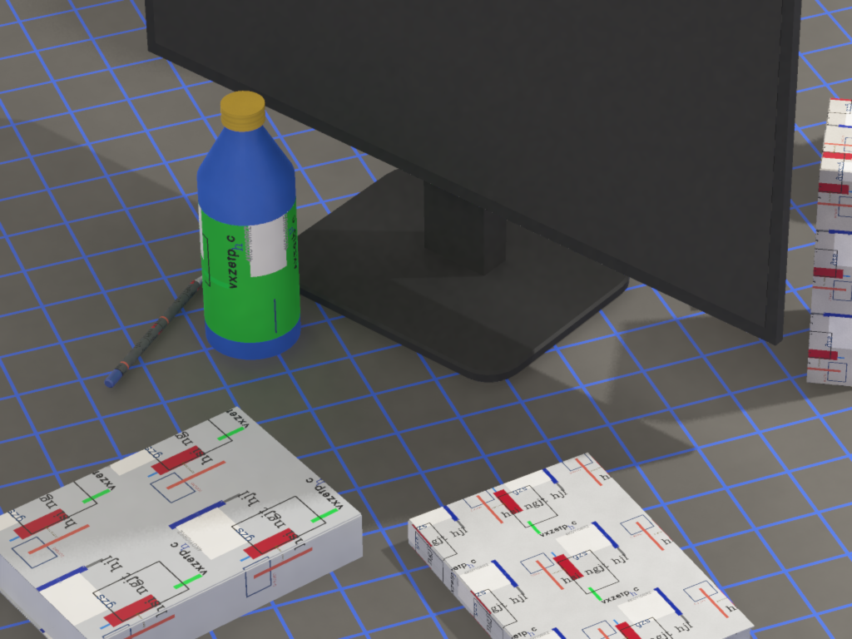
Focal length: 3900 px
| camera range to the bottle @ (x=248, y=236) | 2.65 m |
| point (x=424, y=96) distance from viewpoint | 2.71 m |
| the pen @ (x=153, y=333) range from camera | 2.73 m |
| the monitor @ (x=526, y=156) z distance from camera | 2.67 m |
